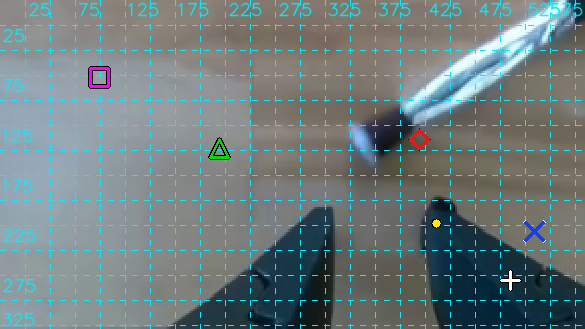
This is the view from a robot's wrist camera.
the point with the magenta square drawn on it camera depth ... 12 centimetres
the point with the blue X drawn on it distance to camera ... 11 centimetres
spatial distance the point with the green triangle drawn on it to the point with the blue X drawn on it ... 7 centimetres
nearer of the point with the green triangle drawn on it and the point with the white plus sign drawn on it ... the point with the white plus sign drawn on it
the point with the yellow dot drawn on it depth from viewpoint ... 10 centimetres
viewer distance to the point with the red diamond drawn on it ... 11 centimetres
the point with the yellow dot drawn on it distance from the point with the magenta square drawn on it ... 8 centimetres
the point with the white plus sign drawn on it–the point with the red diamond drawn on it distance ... 4 centimetres
